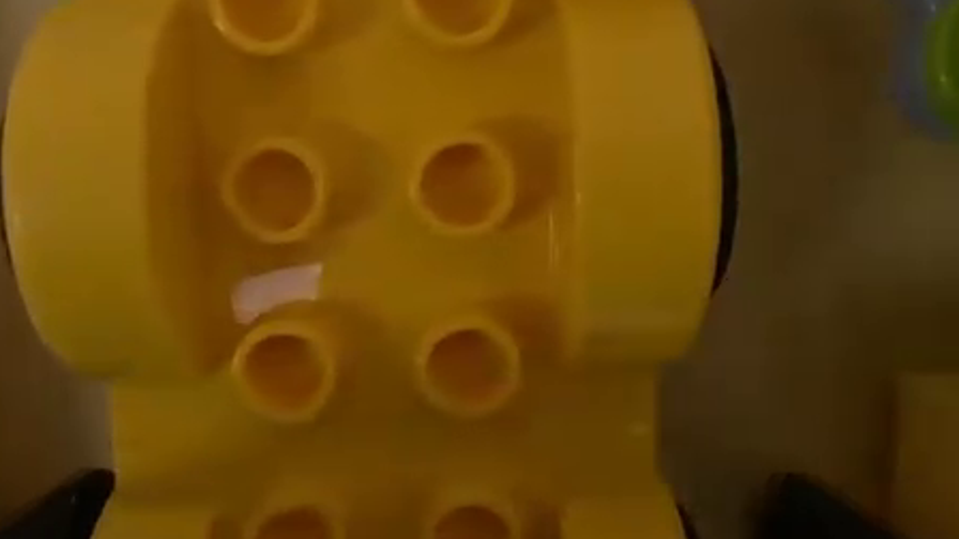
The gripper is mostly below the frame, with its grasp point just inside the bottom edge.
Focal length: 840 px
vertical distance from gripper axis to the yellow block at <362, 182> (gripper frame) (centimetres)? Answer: 4.5 centimetres up
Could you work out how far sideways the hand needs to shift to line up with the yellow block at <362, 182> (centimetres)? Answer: 0.6 centimetres to the left
